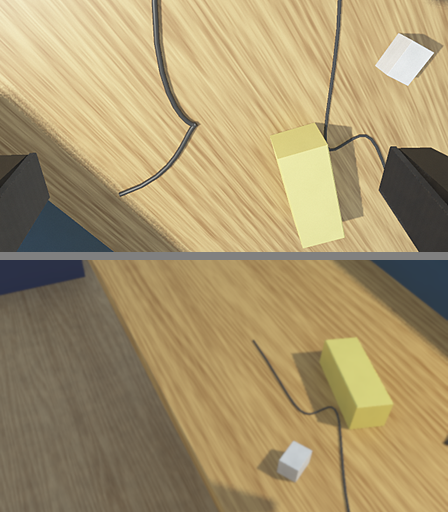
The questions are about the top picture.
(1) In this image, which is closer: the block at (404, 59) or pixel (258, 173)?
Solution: The block at (404, 59) is nearer the lens.
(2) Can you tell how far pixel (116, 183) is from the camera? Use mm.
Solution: 456 mm, roughly.
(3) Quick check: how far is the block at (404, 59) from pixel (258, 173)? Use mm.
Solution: Straight line: 217 mm.
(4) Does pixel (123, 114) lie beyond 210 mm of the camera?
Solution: yes
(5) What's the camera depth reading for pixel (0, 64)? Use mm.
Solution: Its depth is about 369 mm.
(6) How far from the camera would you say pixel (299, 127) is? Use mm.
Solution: About 431 mm from the camera.
